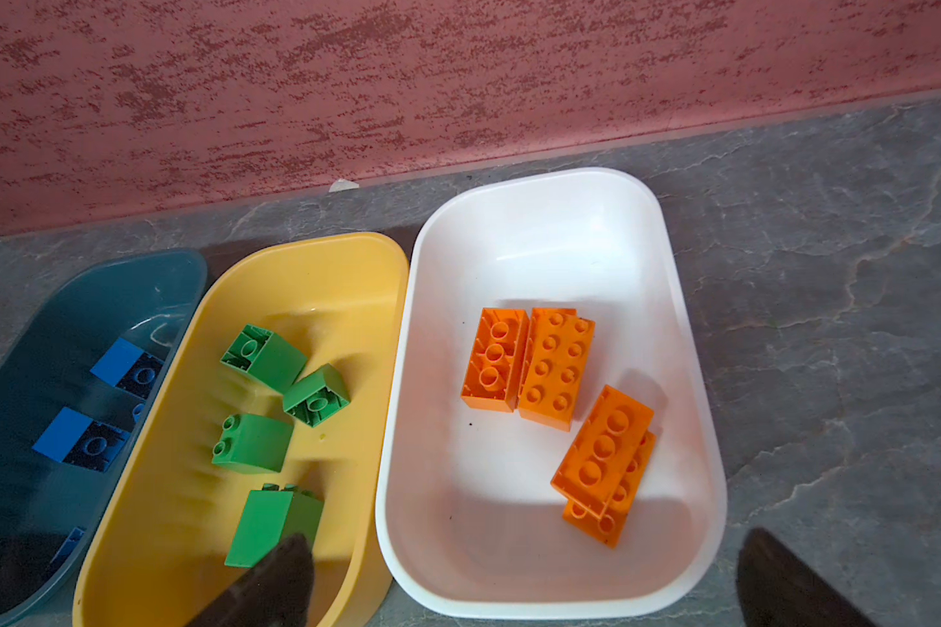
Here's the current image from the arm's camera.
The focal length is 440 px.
**Question:** In the camera image, which way does the gripper travel when it goes straight from the orange brick located at <597, 461> over to the green brick located at <261, 352>: left or right?
1. left
2. right
**Answer:** 1. left

**Question:** If the orange brick located at <597, 461> tows the green brick located at <261, 352> behind it, which way is the pair heading in the image, right or left?
1. right
2. left
**Answer:** 1. right

**Question:** Would tapping the yellow tub located at <321, 291> from the left move it closer to the middle of the image?
1. yes
2. no
**Answer:** 1. yes

**Question:** Say the yellow tub located at <321, 291> is blown rightward. Does it drift toward the middle or the edge of the image?
1. the middle
2. the edge
**Answer:** 1. the middle

